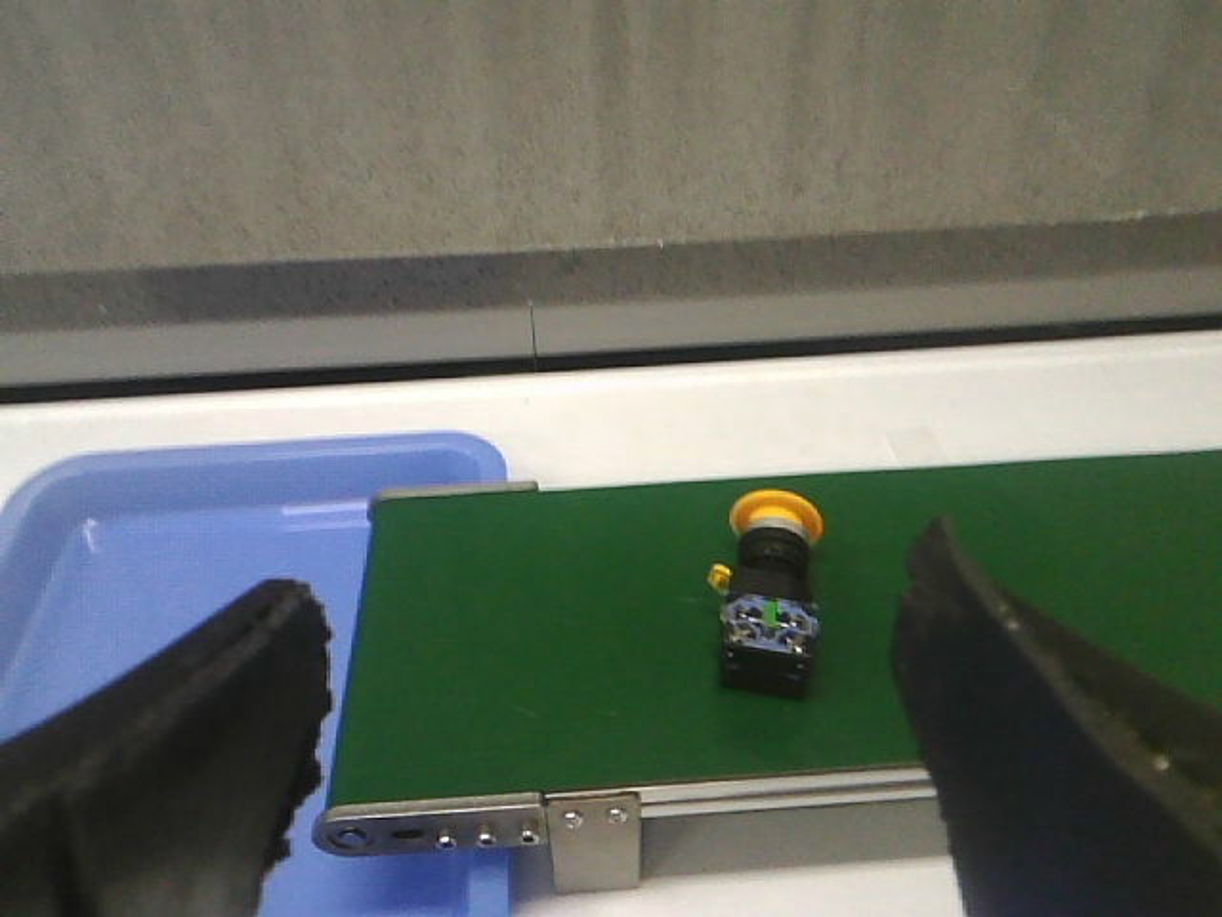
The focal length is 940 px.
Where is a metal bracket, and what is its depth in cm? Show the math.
Location: (592, 826)
Opposite edges: (550, 842), (640, 842)
Apparent span = 640 - 550 = 90 px
Actual span ≈ 3.4 cm
Distance = focal length · actual span / apparent span = 940 · 3.4 / 90 = 35.5 cm
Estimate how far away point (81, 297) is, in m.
0.558
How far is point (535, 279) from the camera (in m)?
0.575
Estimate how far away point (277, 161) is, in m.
0.622
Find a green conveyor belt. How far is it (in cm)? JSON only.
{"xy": [537, 650], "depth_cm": 37.9}
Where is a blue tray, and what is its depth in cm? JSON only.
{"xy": [125, 545], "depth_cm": 50.9}
